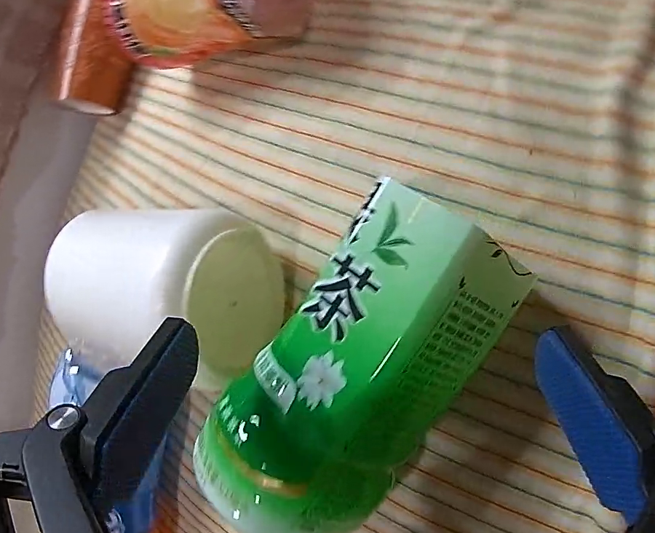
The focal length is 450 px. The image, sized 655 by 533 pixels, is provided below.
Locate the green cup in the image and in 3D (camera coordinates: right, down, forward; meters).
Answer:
(359, 370), at (0.008, 0.027, 0.115)

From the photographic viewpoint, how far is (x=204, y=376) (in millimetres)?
157

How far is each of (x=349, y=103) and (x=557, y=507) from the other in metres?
0.19

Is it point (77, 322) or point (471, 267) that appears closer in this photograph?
point (471, 267)

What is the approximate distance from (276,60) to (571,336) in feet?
0.65

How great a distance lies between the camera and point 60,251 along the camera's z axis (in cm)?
18.0

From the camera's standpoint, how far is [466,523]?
14.6 centimetres

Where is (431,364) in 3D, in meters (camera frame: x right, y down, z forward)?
(0.027, 0.027, 0.116)

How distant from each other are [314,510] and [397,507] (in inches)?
2.33

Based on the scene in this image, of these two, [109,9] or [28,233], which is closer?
[109,9]

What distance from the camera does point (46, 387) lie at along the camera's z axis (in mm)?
319

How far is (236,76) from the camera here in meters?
0.24

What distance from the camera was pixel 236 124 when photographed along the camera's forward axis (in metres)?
0.23

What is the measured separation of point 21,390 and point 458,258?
1.361 ft

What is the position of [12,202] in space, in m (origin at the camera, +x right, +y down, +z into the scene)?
(-0.253, -0.041, 0.292)

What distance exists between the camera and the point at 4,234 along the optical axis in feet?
0.96

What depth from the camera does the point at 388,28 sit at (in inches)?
7.36

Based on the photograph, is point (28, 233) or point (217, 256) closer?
point (217, 256)
